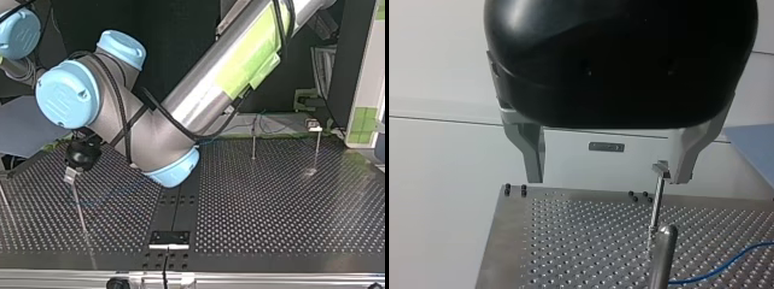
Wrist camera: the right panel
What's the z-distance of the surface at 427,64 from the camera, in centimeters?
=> 122.3 centimeters
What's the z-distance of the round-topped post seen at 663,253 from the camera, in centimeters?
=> 22.1 centimeters
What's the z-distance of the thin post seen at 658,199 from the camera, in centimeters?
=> 57.3 centimeters
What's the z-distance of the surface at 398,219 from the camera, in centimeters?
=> 115.6 centimeters
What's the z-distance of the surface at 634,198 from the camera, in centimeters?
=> 70.7 centimeters
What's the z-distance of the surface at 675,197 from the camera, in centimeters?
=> 73.8 centimeters
